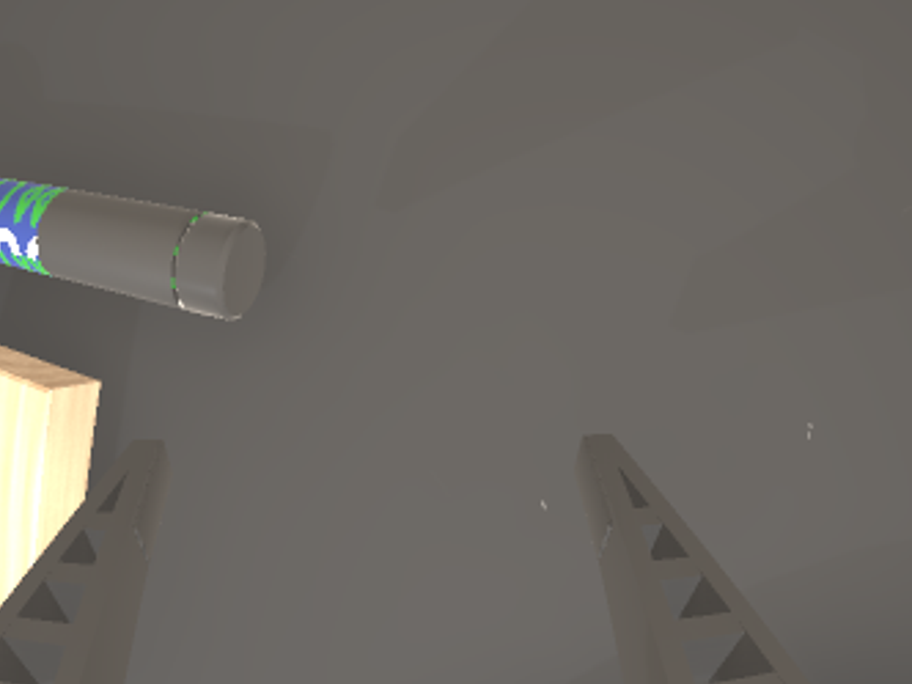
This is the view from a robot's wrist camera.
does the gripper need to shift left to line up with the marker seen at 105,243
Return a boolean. True
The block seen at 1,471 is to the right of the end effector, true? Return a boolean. False
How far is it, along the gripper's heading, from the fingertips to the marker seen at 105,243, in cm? For the fingertips to be even with the marker seen at 105,243, the arm must advance 3.8 cm.
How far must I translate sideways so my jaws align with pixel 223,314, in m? To line the gripper up with pixel 223,314, it needs to move 0.026 m to the left.
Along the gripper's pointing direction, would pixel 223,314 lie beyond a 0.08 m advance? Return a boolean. False
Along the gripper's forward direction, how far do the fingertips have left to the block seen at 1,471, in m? Along the tool axis, the block seen at 1,471 sits beyond the tool tip by 0.020 m.
